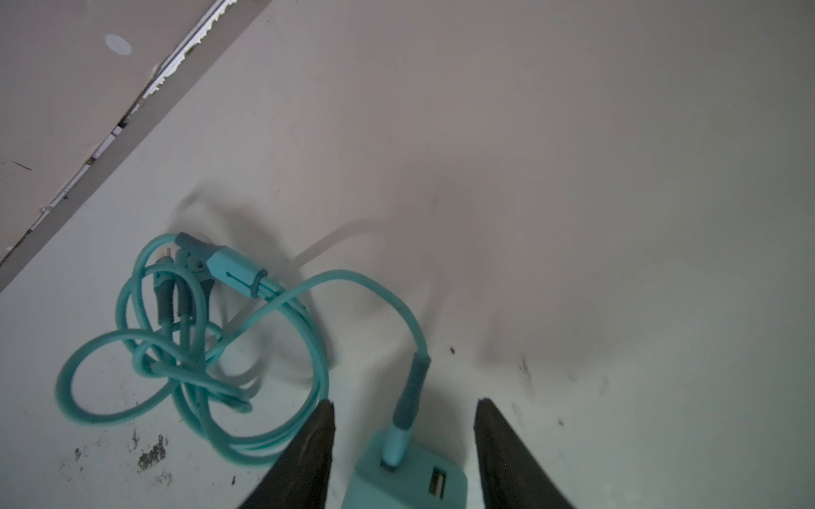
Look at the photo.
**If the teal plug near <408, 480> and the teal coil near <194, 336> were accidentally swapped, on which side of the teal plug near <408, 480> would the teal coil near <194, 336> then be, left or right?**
Right.

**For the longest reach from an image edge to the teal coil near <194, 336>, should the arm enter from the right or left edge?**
Right.

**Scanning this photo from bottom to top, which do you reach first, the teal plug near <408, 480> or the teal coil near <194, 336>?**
The teal plug.

